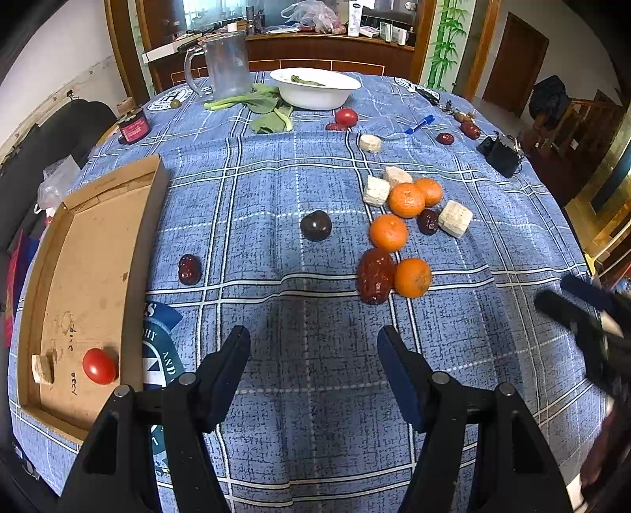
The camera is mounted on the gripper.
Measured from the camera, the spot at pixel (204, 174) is 259 millimeters away.
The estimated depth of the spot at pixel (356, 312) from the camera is 181 millimeters.
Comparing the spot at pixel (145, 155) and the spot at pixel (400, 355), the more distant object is the spot at pixel (145, 155).
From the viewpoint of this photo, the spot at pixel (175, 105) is 377 millimeters away.
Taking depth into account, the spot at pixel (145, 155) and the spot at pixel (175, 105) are 194 millimeters apart.
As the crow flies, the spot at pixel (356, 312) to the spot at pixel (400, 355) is 94 millimeters.
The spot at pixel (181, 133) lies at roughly 317 millimeters from the camera.
